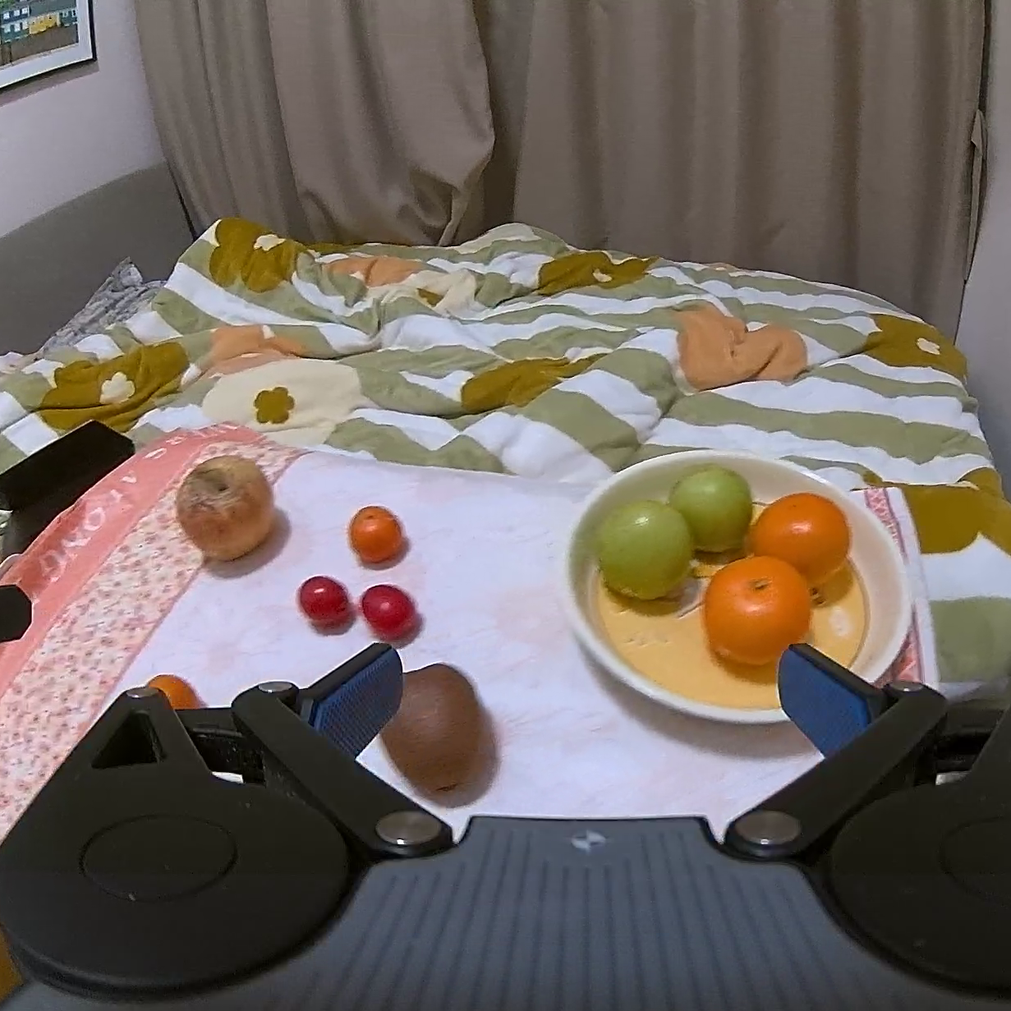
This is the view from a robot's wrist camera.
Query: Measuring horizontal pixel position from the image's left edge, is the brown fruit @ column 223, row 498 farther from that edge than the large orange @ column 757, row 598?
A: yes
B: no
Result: B: no
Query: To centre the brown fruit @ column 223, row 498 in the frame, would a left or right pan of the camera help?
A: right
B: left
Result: B: left
